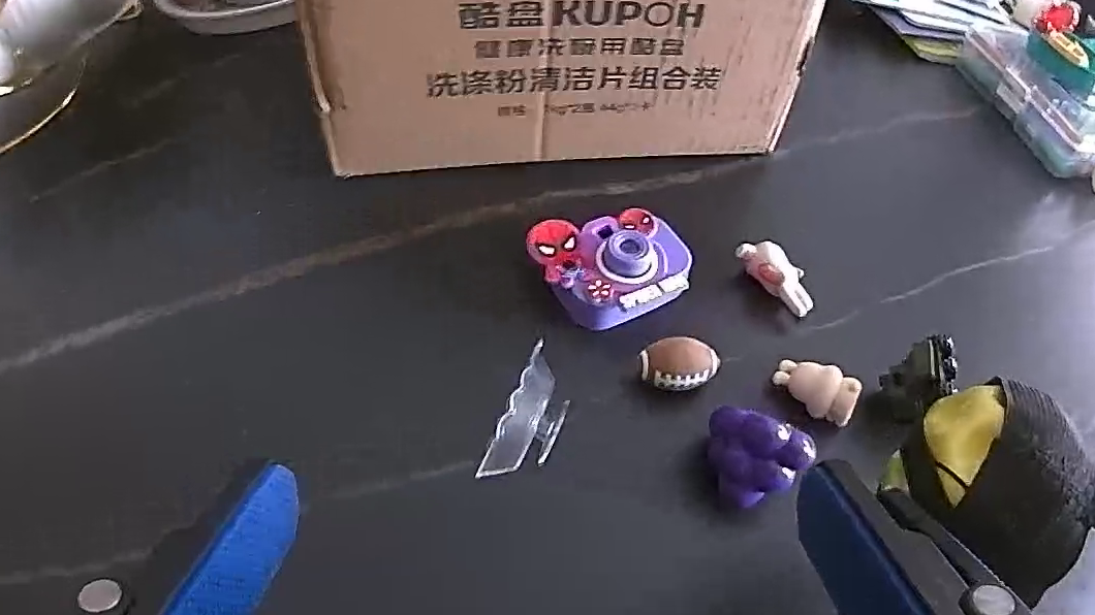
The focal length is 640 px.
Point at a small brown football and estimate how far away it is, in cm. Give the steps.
Location: (680, 364)
Edges: (640, 364), (720, 364)
Span in pixels = 720 − 640 = 80 px
Real span ≈ 3.1 cm
Distance from the camera = focal length × real span ÷ span in pixels = 640 × 3.1 ÷ 80 = 24.8 cm
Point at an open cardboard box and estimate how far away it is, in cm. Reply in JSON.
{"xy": [564, 1], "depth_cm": 24.6}
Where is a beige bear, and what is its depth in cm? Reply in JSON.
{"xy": [819, 390], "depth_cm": 22.7}
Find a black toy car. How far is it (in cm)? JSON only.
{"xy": [920, 375], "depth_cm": 21.1}
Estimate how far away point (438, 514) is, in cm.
21.0
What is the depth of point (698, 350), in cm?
23.5
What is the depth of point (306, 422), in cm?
22.9
